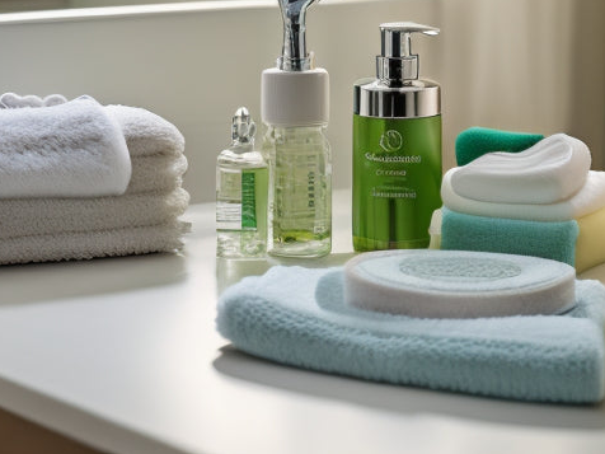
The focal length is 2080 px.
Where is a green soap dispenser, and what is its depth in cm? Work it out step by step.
Location: (395, 148)
Edges: (390, 249), (403, 23)
Size in the image = √((403 - 390)² + (249 - 23)²) = 226 px
Real size ≈ 15.4 cm
Distance = focal length · real size / size in the image = 2080 · 15.4 / 226 = 141.7 cm
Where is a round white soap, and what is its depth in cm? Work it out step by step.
Location: (456, 284)
Edges: (345, 281), (573, 286)
Size in the image = √((573 - 345)² + (286 - 281)²) = 228 px
Real size ≈ 13.4 cm
Distance = focal length · real size / size in the image = 2080 · 13.4 / 228 = 122.2 cm
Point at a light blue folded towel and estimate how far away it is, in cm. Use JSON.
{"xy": [422, 343], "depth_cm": 116.5}
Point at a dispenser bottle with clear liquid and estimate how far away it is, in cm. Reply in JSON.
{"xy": [299, 129], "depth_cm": 144.0}
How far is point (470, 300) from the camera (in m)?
1.203
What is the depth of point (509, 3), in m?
1.809
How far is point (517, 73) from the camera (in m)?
1.817
